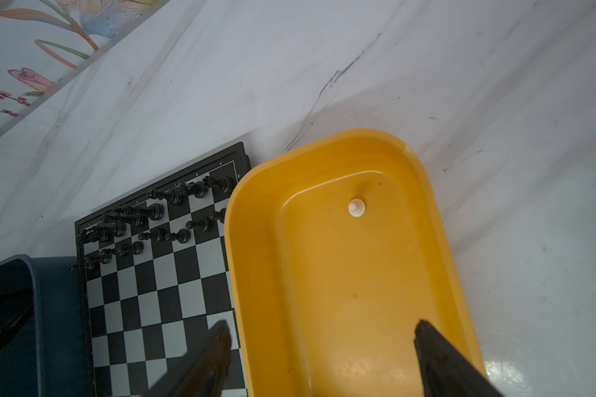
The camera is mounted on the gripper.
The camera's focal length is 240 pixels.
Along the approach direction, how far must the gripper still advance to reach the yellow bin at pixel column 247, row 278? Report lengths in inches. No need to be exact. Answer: about 4in
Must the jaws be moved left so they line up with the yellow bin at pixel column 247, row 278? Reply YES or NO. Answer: YES
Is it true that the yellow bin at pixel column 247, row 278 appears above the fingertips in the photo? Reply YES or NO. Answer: YES
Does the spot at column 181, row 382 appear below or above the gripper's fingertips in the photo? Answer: below
